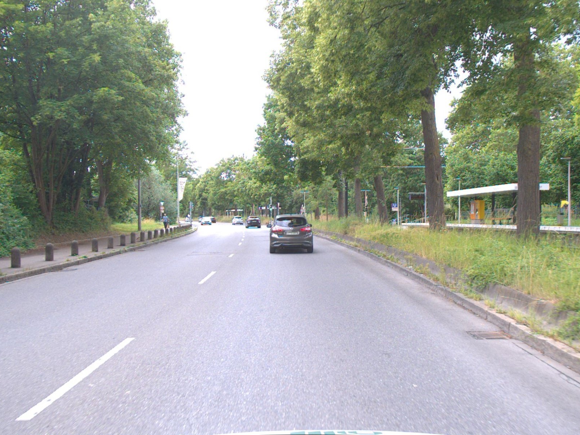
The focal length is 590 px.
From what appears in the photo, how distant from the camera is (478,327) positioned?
8226 millimetres

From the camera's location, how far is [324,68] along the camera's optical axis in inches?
461

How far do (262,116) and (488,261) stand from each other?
5504 cm

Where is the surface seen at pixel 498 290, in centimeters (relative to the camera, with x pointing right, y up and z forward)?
(347, -116, 966)

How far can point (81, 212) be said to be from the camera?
39.5m

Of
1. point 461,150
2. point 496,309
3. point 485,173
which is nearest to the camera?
point 496,309

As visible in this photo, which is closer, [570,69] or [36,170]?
[570,69]

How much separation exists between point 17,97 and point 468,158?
47.0 metres

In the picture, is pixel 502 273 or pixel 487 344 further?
pixel 502 273

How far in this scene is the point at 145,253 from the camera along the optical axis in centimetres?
2652

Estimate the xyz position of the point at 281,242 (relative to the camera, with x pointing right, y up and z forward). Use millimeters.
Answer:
(-325, -913, 22683)

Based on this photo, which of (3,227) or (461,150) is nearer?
(3,227)

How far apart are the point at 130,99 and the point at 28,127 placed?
22.1 feet

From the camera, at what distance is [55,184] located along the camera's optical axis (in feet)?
103

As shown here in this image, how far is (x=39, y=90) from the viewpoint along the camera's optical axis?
107 ft

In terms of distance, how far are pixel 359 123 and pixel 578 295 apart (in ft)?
36.8

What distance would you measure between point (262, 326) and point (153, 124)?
82.7ft

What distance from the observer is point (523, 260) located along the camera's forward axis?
9.76 metres

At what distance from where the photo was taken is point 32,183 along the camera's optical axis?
30.9 m

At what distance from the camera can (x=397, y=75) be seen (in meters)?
13.4

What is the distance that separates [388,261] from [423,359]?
11.6m

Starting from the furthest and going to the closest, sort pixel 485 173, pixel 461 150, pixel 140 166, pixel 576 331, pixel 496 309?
1. pixel 461 150
2. pixel 485 173
3. pixel 140 166
4. pixel 496 309
5. pixel 576 331

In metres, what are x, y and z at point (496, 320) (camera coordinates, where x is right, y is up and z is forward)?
(3.01, -1.44, 8.46)
